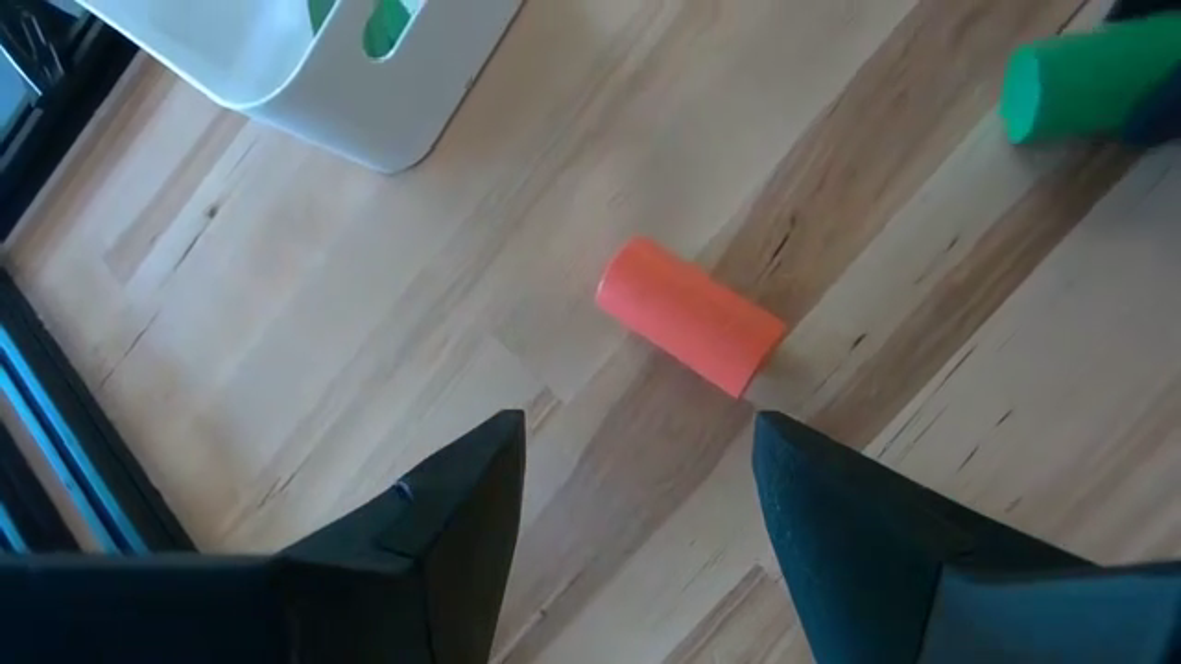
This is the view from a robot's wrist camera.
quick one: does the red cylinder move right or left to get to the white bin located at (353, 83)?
left

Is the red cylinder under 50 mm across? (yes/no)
Yes

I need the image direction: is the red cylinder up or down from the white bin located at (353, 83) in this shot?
down

